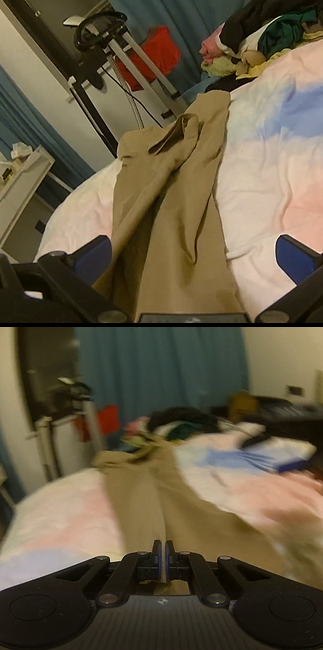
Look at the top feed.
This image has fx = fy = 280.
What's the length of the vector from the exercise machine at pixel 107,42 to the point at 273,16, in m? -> 0.694 meters
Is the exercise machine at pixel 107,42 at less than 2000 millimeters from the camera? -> yes
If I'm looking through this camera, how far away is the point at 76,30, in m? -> 0.974 meters
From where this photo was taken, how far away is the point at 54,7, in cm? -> 164.8 centimeters
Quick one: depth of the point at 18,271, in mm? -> 78 millimeters
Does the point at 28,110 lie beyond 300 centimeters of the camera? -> no
